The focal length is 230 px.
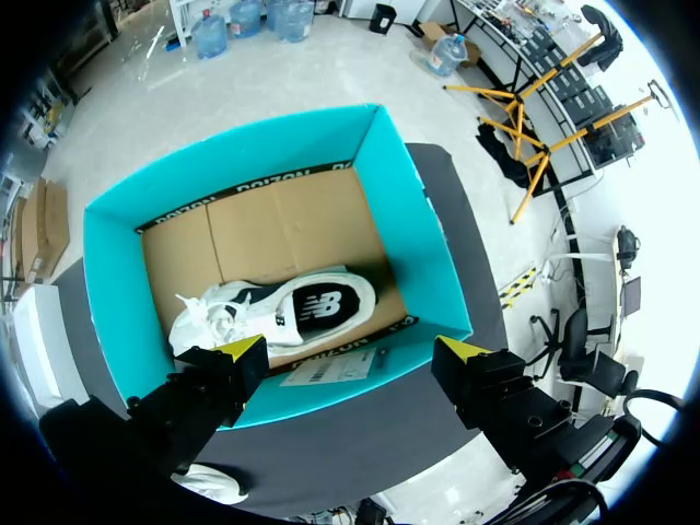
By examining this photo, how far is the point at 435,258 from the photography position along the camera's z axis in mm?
247

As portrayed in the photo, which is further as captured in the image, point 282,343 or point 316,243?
point 316,243

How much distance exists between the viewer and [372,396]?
1.117ft

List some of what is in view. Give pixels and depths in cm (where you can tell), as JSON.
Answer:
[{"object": "box", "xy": [109, 275]}, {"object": "shoe", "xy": [279, 306], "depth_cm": 22.9}]

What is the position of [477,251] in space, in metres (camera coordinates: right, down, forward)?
(0.257, -0.014, 0.427)

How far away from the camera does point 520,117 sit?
129.8 cm

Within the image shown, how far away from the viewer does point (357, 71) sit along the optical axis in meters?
1.34

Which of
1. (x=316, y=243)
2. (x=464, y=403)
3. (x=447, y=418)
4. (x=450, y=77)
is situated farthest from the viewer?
(x=450, y=77)

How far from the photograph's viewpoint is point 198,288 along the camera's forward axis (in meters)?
0.29

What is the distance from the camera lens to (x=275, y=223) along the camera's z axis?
13.18 inches

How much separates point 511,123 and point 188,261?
2.56 meters

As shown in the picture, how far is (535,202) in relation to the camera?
164.6 centimetres

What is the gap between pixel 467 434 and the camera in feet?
1.24

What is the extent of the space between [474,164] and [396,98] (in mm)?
755

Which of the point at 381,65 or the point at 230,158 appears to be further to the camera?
the point at 381,65

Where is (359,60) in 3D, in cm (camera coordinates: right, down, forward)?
(5.9, -158.8, 136.6)

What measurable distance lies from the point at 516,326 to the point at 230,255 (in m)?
1.89

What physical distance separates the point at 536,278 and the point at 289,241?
2.06 metres
